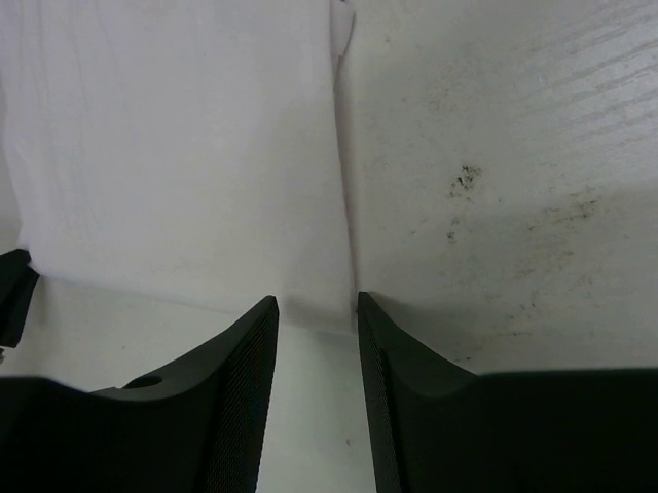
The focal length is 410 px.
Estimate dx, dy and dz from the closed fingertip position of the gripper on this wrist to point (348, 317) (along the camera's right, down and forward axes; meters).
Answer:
(0.012, 0.007, 0.008)

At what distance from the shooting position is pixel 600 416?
1.23 inches

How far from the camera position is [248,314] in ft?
0.405

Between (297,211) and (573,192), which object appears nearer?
(573,192)

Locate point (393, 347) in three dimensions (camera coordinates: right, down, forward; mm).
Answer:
(14, 23, 94)

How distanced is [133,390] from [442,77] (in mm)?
114

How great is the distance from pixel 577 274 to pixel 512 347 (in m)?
0.029

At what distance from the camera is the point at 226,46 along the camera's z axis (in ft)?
0.569

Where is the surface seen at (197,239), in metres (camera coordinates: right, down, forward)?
(-0.068, -0.005, 0.207)

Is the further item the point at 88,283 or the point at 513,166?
the point at 88,283

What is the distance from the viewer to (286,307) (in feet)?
0.580

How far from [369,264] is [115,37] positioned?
200 millimetres

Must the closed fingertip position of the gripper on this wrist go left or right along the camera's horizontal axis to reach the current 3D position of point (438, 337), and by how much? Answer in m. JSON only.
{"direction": "right", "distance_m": 0.041}

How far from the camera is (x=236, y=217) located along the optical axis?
0.187 m

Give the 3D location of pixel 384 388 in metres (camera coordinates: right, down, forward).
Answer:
(0.011, 0.028, 0.082)

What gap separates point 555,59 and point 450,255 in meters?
0.060

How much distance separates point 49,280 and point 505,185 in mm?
378

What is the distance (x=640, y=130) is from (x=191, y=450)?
0.384 feet

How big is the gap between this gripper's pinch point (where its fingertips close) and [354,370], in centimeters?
3.3

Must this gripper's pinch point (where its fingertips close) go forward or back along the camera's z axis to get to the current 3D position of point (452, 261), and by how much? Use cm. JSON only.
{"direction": "back", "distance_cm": 2.1}

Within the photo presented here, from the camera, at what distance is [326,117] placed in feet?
0.487

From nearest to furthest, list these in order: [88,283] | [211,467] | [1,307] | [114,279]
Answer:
[211,467], [114,279], [88,283], [1,307]

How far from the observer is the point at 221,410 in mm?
77

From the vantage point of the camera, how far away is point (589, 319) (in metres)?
0.108

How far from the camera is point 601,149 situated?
3.96 inches

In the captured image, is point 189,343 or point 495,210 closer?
point 495,210

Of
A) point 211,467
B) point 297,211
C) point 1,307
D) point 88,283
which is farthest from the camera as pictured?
point 1,307
